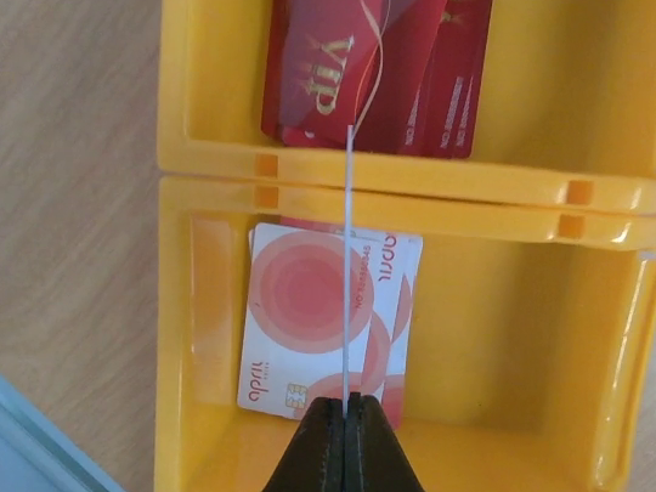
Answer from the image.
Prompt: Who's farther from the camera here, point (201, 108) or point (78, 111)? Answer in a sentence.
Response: I'd go with point (78, 111).

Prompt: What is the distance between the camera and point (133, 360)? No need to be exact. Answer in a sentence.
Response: That's 25cm.

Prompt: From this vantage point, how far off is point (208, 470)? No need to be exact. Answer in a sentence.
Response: That's 18cm.

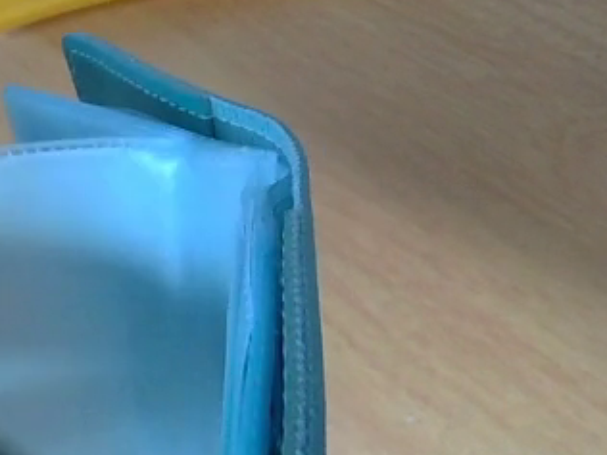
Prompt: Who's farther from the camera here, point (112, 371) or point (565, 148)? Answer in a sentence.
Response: I'd go with point (565, 148).

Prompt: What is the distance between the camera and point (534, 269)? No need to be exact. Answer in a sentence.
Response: That's 33cm.

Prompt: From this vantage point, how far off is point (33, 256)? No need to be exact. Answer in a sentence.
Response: That's 12cm.

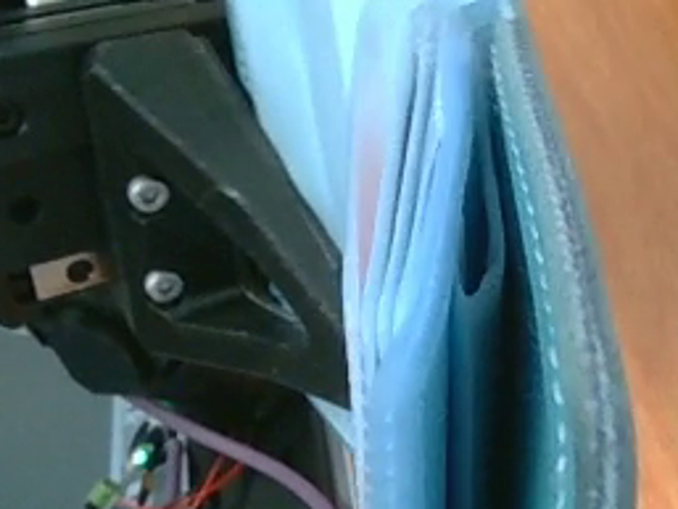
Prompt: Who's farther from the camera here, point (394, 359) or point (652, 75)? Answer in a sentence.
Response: I'd go with point (652, 75).

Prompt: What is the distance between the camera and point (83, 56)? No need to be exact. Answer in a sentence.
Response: That's 20cm.

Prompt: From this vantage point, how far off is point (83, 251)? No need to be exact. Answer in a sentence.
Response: That's 22cm.

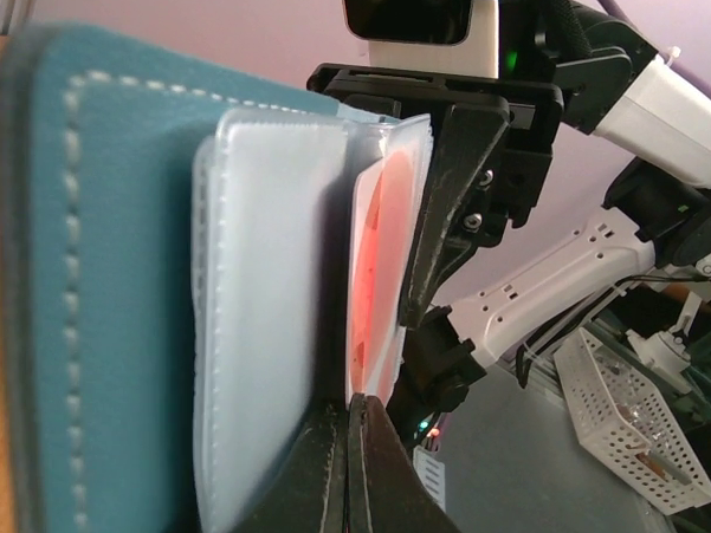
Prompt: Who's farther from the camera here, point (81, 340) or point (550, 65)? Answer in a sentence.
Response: I'd go with point (550, 65).

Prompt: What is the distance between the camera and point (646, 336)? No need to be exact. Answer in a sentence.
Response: That's 133cm.

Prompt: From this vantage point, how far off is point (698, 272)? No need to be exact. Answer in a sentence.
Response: That's 43cm.

